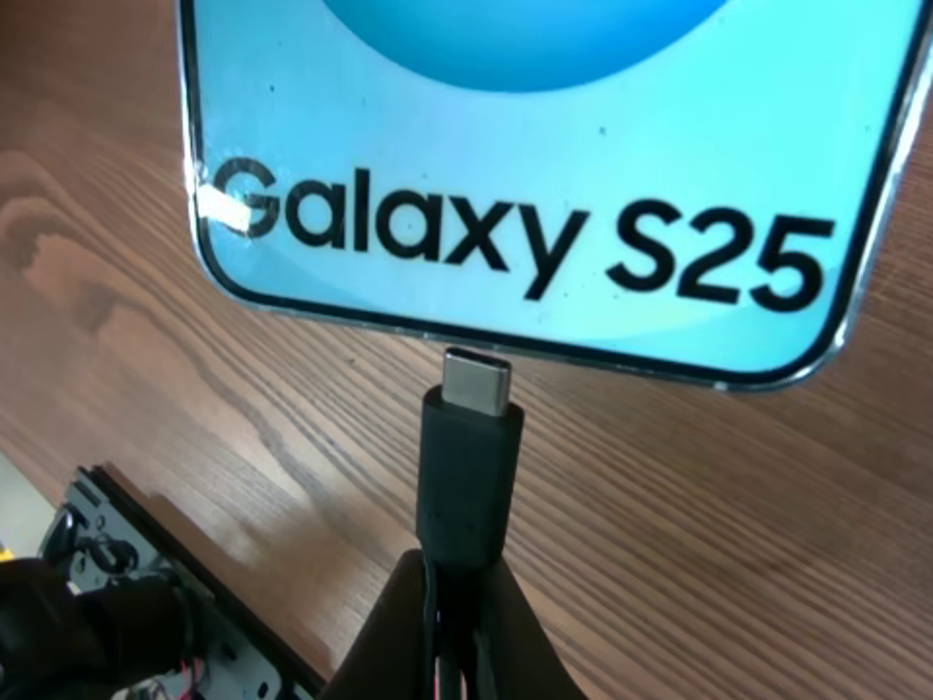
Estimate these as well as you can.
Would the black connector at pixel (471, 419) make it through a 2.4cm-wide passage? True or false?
true
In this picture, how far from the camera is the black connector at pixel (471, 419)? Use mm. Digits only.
82
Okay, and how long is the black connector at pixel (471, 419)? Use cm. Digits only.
3.0
